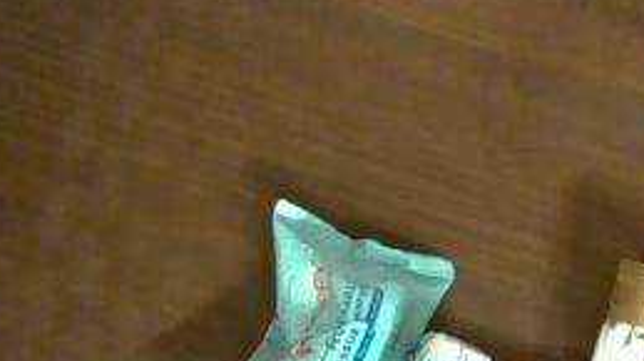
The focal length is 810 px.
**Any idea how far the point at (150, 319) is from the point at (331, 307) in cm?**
9.1cm

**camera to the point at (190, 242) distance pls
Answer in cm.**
38.1cm

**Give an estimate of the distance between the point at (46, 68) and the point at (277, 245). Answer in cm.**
13.6cm

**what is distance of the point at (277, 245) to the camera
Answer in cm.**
35.1cm

